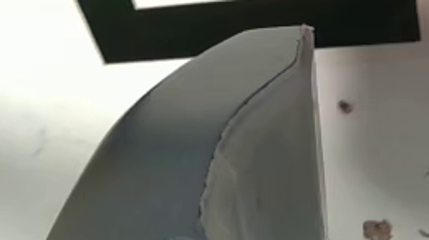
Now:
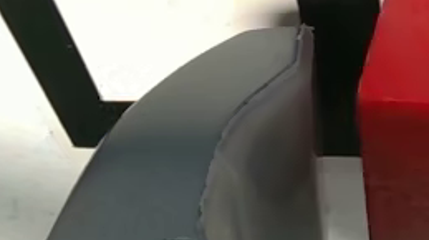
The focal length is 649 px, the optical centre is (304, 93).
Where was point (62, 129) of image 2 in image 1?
[94, 46]
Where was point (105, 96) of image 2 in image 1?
[139, 4]
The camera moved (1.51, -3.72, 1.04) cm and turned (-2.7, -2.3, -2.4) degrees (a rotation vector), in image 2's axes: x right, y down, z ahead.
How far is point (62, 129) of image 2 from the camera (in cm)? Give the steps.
Match in image 1: (94, 46)
Lens distortion: small
Without the rotation = (94, 46) rotated by (2.7, 2.3, 2.4) degrees = (124, 8)
Disparity in y = 8 − 129 = -121 px
Pixels from centre = 8 − 93 = -85 px
Depth = (focal length × move down − pixels from centre × move ahead) ÷ disparity = (649 × (-3.72) − (-85) × 1.04) ÷ (-121) = (-2414.28 − (-88.4)) ÷ (-121) = -2325.88 ÷ (-121) = 19.2 cm
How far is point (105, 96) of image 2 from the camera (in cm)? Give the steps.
Match in image 1: (139, 4)
Lens distortion: small
Without the rotation = (139, 4) rotated by (2.7, 2.3, 2.4) degrees = (170, -33)
Disparity in y = -33 − 96 = -129 px
Pixels from centre = -33 − 93 = -126 px
Depth = (focal length × move down − pixels from centre × move ahead) ÷ disparity = (649 × (-3.72) − (-126) × 1.04) ÷ (-129) = (-2414.28 − (-131.04)) ÷ (-129) = -2283.24 ÷ (-129) = 17.7 cm
